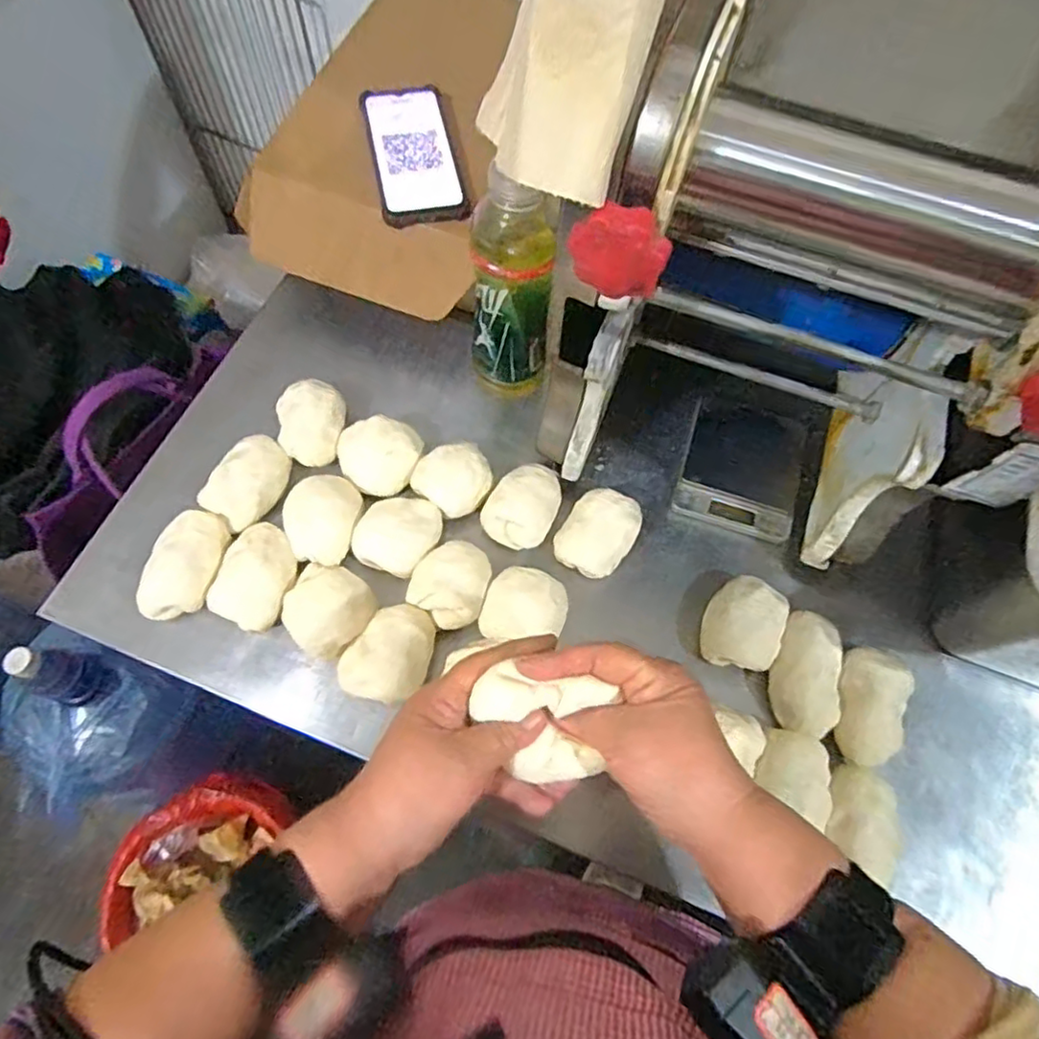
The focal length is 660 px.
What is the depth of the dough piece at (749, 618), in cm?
53.1
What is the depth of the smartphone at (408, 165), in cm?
62.6
